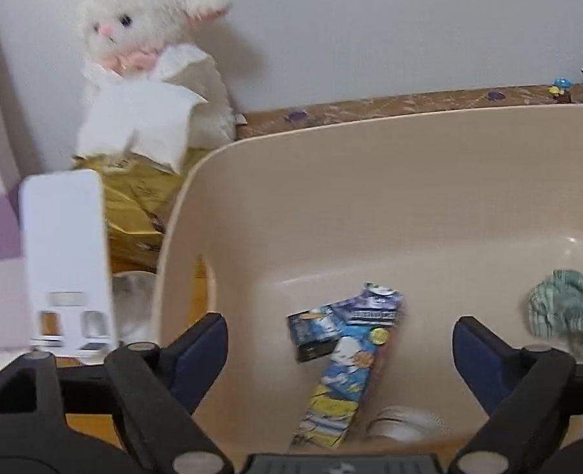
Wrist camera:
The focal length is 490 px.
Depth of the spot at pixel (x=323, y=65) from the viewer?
551 mm

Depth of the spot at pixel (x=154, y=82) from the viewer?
388 mm

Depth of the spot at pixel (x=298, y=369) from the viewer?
300 mm

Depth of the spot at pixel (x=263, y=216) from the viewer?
323 mm

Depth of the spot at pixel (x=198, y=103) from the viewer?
360 mm

